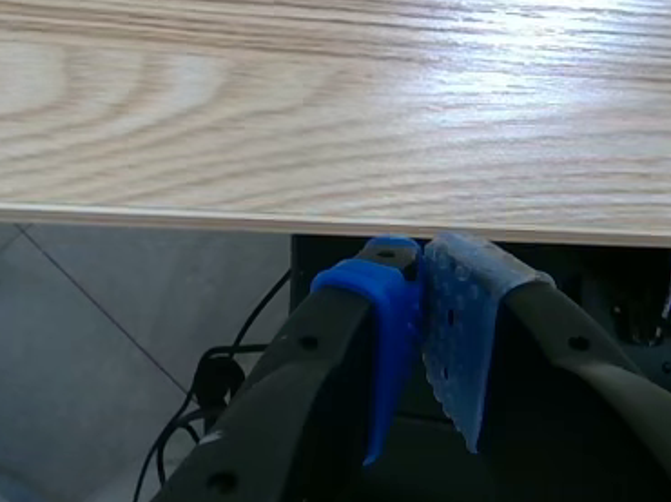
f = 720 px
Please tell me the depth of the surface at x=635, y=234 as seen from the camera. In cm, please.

16.2 cm

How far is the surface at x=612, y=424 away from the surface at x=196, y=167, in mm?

102 mm

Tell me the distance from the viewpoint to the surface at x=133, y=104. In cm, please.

15.0 cm

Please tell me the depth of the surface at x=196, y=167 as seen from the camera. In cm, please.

15.0 cm

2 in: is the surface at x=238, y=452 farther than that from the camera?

yes

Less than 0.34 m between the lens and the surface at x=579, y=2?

yes

